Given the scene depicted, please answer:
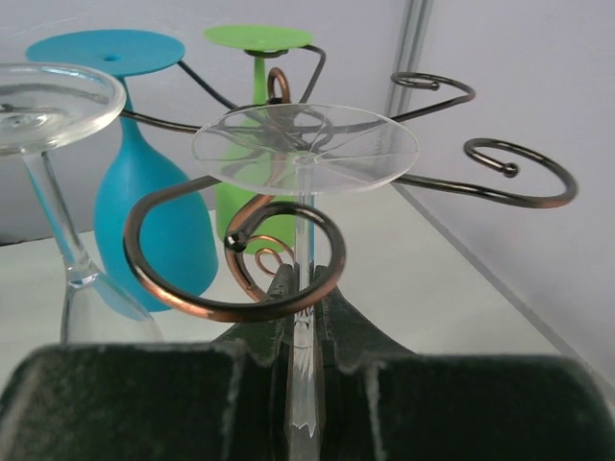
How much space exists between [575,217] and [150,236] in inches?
19.28

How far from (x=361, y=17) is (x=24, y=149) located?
2.044 ft

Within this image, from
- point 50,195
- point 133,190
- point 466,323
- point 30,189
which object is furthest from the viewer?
point 30,189

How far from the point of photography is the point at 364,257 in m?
0.589

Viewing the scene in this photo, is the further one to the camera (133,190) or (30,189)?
(30,189)

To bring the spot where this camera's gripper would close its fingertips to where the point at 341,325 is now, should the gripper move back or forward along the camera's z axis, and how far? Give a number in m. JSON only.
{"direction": "back", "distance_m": 0.061}

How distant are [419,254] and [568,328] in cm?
22.2

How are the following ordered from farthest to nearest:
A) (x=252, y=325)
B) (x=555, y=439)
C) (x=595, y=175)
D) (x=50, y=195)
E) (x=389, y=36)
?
1. (x=389, y=36)
2. (x=595, y=175)
3. (x=50, y=195)
4. (x=252, y=325)
5. (x=555, y=439)

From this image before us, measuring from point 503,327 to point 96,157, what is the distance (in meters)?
0.655

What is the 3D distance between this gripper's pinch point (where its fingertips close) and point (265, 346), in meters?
0.075

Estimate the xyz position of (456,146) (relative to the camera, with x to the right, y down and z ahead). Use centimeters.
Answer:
(24.5, -14.1, 62.7)

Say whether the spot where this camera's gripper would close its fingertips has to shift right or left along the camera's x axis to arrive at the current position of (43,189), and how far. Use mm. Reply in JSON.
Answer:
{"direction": "left", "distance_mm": 96}

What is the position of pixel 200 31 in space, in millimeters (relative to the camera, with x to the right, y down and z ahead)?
(-159, -288, 538)

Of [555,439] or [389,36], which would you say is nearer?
[555,439]

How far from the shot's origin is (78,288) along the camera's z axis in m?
0.172

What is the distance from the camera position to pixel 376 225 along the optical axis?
658 millimetres

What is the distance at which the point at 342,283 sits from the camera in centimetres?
54.2

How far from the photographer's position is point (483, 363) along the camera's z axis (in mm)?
34

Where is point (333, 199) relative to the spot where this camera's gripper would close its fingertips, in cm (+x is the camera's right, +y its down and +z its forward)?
(4.6, -7.5, 56.1)

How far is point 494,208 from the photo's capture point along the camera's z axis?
1.901 feet

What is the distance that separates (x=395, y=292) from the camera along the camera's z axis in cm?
53.7

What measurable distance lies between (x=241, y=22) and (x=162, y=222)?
43.6 centimetres

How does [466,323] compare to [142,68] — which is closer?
[142,68]

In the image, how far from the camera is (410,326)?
1.617 feet

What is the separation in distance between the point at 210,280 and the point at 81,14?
0.425 metres

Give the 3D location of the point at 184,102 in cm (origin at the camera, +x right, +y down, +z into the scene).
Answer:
(-20.0, -20.2, 58.9)

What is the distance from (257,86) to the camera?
27.2cm
